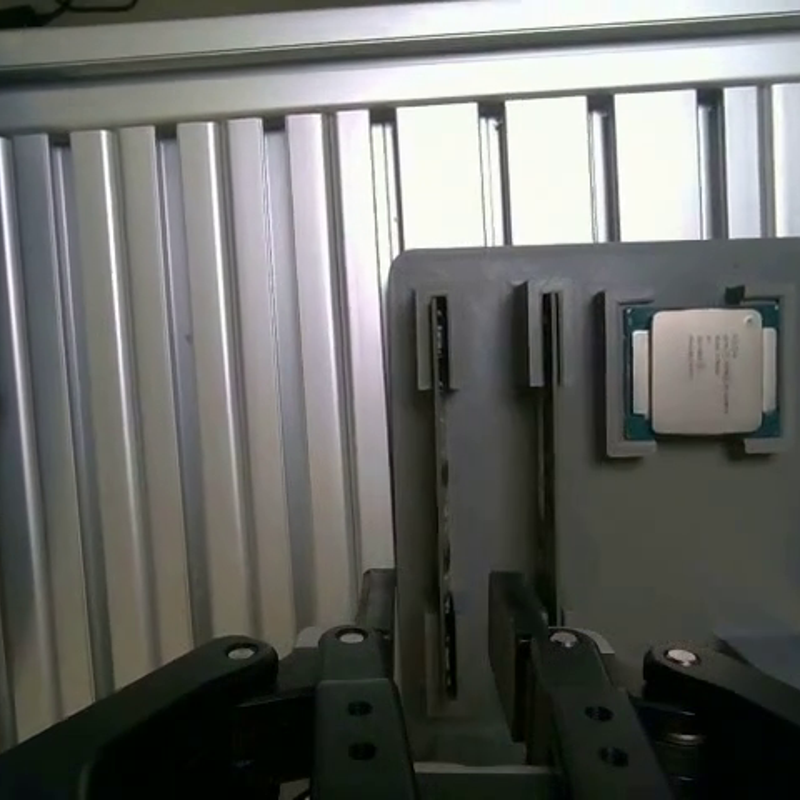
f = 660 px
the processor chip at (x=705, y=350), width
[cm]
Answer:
approximately 3.9 centimeters
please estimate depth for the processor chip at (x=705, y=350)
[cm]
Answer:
approximately 21.9 centimeters
